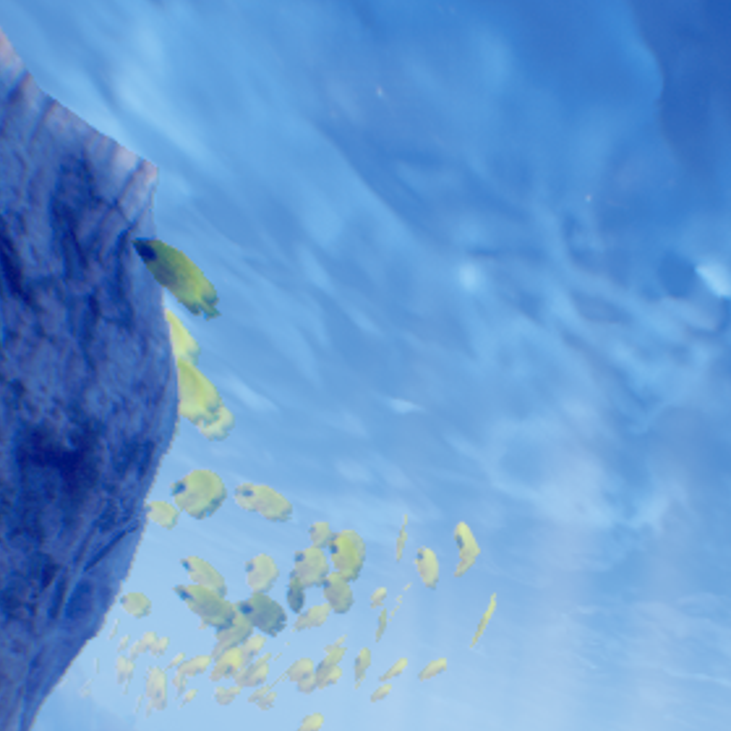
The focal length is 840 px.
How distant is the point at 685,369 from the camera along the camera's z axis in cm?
1430

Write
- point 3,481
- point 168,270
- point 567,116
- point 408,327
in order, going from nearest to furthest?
point 3,481, point 168,270, point 567,116, point 408,327

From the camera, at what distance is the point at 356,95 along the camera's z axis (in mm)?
13254

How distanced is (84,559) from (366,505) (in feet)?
71.3

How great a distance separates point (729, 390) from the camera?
14.1 metres

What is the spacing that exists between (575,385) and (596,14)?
7481 mm

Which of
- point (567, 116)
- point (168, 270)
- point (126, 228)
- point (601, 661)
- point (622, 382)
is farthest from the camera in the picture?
point (601, 661)

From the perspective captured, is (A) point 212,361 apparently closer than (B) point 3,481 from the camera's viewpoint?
No

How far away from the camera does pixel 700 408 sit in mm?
14937

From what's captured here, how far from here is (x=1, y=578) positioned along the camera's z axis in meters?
4.99

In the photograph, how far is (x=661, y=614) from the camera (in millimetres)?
23759

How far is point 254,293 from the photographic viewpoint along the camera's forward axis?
63.6 feet

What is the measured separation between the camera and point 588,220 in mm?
12797

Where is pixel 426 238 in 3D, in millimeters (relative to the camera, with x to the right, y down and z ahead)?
(1141, -2031, 15012)

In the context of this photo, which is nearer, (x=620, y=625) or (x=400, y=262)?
(x=400, y=262)

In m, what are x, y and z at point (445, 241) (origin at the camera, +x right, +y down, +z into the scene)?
(1.43, -1.98, 14.83)

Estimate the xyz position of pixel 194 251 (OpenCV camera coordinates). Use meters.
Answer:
(-3.40, -2.15, 19.14)

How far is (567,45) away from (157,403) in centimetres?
719

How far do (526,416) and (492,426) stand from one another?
1.28 meters

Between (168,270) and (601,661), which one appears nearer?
(168,270)

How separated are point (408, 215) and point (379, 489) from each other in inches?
494

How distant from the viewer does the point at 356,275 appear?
16.9 m

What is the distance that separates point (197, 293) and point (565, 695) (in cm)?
3741
